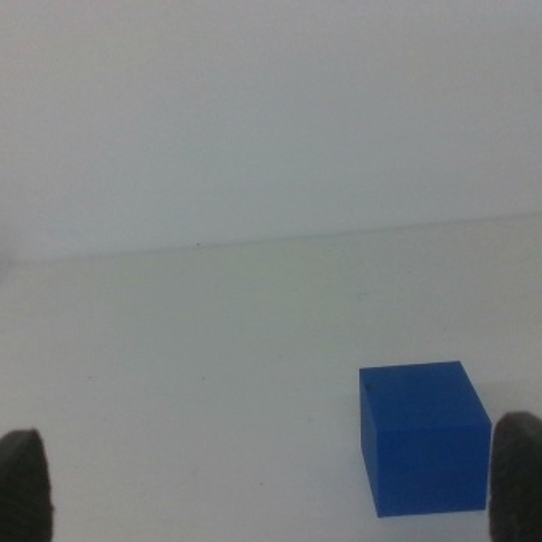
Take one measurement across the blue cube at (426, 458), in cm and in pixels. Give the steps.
True size: about 7.0 cm
Opposite edges: (420, 365), (431, 512)
Apparent size = sqrt((431 - 420)^2 + (512 - 365)^2) = 147 px
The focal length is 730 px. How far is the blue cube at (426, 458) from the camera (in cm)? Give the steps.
Distance = focal length * true size / apparent size = 730 * 7.0 / 147 = 34.8 cm
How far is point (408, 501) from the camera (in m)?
0.344
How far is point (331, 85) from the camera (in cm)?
59.3
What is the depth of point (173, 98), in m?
0.595
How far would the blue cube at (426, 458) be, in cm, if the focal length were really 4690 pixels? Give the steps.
Distance = focal length * true size / apparent size = 4690 * 7.0 / 147 = 223.3 cm
